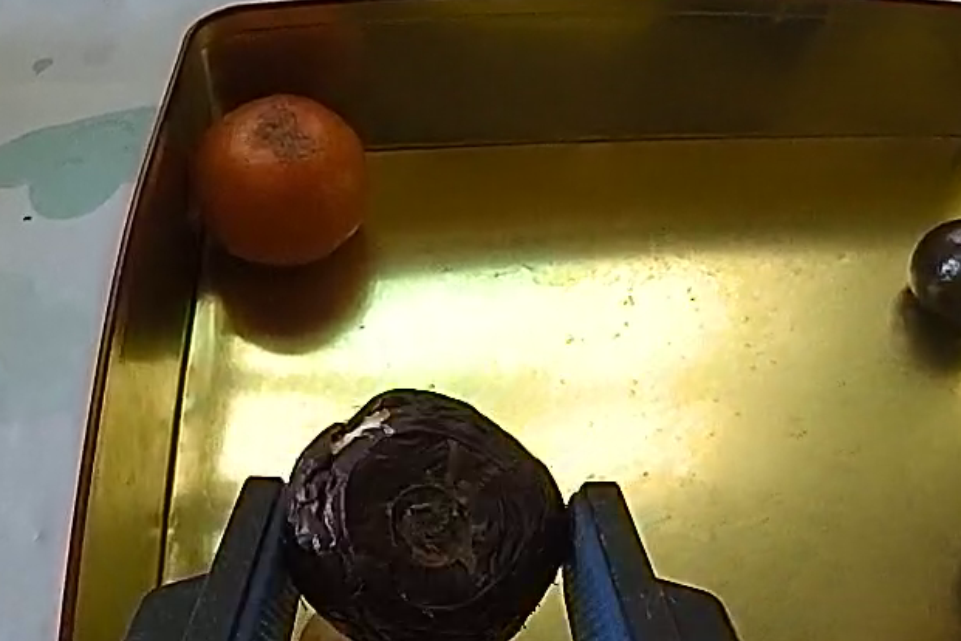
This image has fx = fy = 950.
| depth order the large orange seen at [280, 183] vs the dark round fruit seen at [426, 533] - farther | The large orange. |
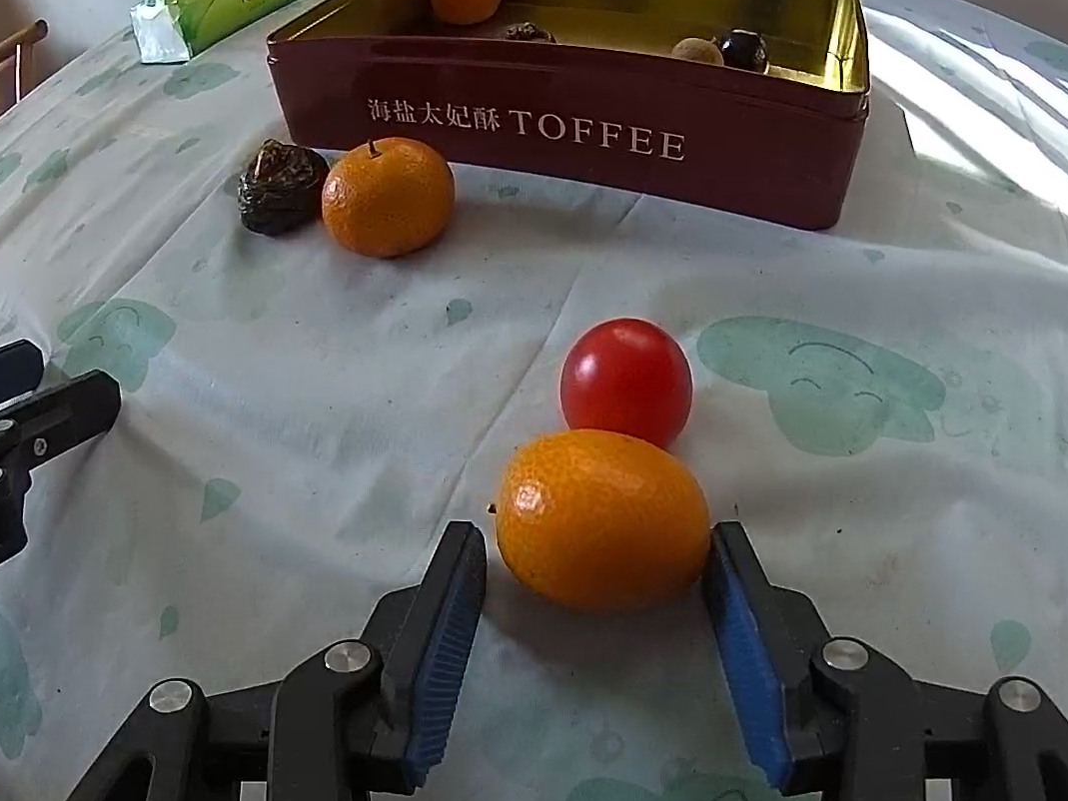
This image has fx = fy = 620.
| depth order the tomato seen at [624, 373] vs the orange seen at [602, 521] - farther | The tomato. |
